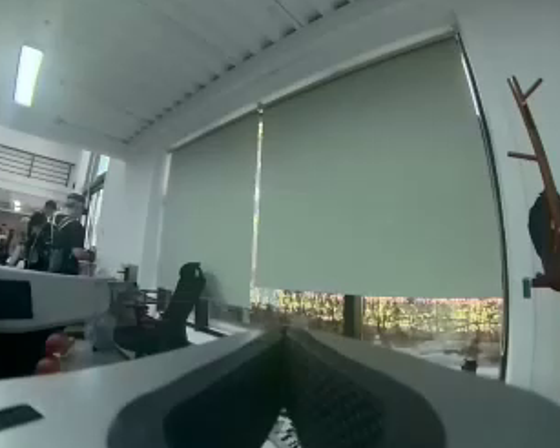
What distance is the point at (216, 312) from the camera at?
(1) 4.41 m (2) 7.29 m (3) 2.66 m (4) 12.05 m

3

What distance is the point at (374, 46) from the camera at?
(1) 1.68 m (2) 5.01 m (3) 8.66 m (4) 2.90 m

1

What distance is the point at (274, 294) from the camera at?
(1) 0.88 m (2) 1.37 m (3) 2.15 m

3

What distance is the point at (504, 155) from the camera at?
(1) 1.61 m (2) 1.04 m

2

What distance is the point at (165, 215) from the camera at?
(1) 3.28 m (2) 0.97 m (3) 1.78 m (4) 0.52 m

1

What distance is the point at (473, 126) from the camera at?
(1) 2.01 m (2) 0.84 m (3) 0.54 m (4) 1.30 m

4

